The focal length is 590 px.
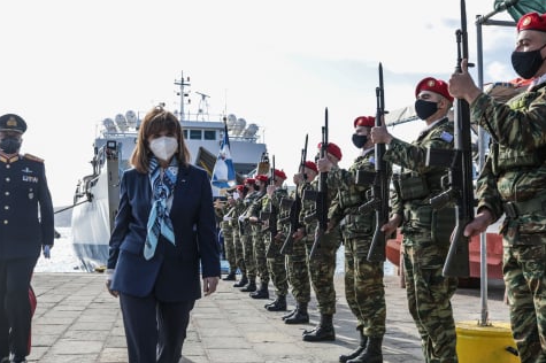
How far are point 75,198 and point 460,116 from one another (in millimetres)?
33880

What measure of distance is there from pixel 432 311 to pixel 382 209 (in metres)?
0.99

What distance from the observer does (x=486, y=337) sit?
4109 millimetres

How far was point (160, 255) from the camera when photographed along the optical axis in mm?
2967

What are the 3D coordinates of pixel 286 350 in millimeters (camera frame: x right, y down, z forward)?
(119, 1477, 5206)

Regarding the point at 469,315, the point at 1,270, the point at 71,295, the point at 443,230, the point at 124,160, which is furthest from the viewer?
the point at 124,160

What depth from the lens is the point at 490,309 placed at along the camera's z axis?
8.29 metres

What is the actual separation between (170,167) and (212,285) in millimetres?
671

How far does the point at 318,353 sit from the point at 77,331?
8.27 feet

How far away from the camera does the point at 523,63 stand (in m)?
2.70

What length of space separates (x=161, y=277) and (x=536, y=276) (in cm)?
172

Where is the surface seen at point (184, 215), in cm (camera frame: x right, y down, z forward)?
(-46, 18, 309)

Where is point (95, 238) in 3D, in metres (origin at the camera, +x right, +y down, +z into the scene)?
(-7.59, 2.44, 25.37)

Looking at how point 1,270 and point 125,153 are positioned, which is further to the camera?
point 125,153

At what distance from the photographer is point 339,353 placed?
516cm

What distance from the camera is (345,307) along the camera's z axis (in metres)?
8.70

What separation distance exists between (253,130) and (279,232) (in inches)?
888

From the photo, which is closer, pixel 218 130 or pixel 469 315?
pixel 469 315

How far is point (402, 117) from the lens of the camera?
735 inches

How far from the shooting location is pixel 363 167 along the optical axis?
503 cm

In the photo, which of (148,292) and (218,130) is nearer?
(148,292)

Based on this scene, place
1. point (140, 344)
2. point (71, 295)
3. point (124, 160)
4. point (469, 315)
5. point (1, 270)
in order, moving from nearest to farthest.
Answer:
1. point (140, 344)
2. point (1, 270)
3. point (469, 315)
4. point (71, 295)
5. point (124, 160)

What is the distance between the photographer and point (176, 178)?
3141 mm
